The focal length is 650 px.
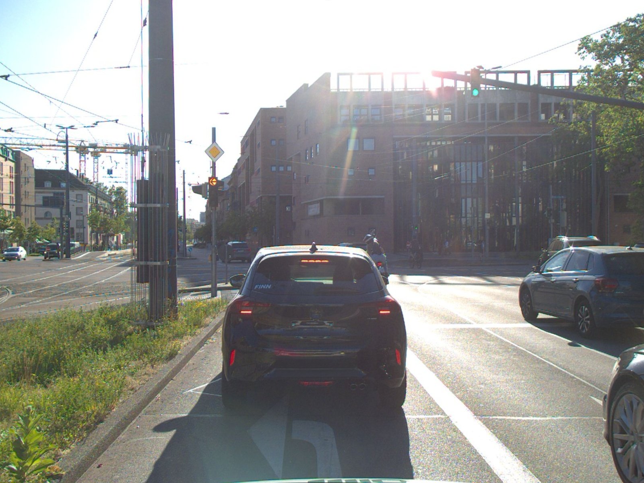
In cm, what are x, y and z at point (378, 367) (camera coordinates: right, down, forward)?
(47, 101, 546)

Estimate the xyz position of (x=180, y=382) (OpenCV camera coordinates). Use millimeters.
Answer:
(-1528, 1448, 7034)

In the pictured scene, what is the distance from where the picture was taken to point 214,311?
13.0 metres

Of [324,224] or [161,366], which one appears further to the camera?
[324,224]

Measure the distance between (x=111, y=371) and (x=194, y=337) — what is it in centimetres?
253

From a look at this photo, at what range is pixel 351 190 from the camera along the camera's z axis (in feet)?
246

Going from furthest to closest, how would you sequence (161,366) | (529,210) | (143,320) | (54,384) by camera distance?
1. (529,210)
2. (143,320)
3. (161,366)
4. (54,384)

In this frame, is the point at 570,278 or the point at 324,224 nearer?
the point at 570,278

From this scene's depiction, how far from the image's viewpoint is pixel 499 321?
12.7 meters

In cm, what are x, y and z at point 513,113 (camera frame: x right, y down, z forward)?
(2203, -1407, 7465)

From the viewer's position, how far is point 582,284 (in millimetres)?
10745

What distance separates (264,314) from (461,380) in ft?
8.97

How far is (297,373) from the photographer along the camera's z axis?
17.7ft

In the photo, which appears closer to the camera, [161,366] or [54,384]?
[54,384]

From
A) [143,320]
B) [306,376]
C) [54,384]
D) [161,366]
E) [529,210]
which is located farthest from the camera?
[529,210]

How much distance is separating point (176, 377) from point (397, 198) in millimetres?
68990

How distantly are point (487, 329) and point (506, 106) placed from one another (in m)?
72.7

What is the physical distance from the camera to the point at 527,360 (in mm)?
8429

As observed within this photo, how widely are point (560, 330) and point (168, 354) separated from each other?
6965 mm

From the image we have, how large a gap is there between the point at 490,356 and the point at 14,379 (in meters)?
5.90

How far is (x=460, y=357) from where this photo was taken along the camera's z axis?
28.2 feet

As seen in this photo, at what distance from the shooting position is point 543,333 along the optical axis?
1096cm

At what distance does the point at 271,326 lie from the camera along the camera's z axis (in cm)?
551
